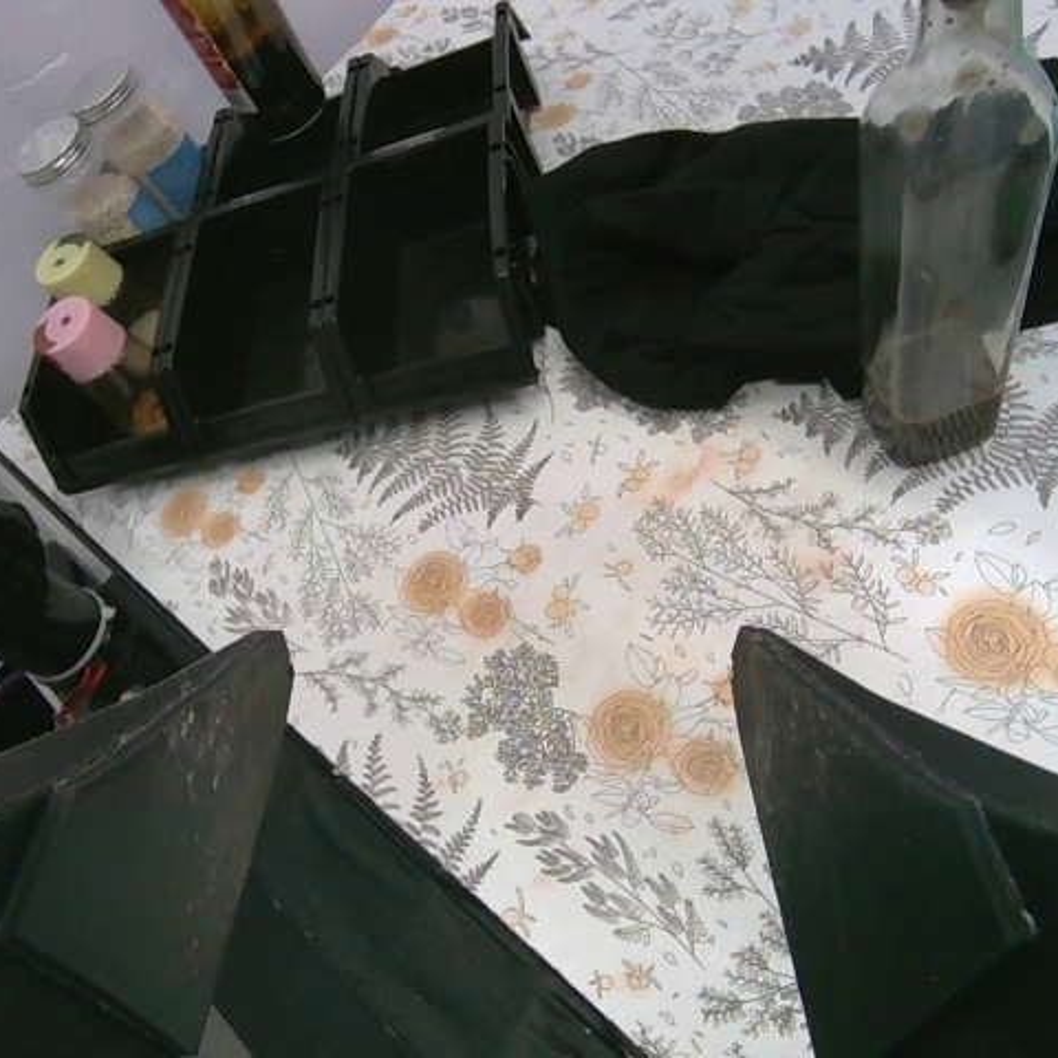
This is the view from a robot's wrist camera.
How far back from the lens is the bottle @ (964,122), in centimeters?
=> About 27.6 centimeters from the camera.
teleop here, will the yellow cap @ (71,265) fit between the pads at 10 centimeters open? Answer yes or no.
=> Yes.
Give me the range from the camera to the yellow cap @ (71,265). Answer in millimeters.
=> Looks like 589 millimeters.
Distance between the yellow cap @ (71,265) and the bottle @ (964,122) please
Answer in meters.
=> Best guess: 0.550 meters.
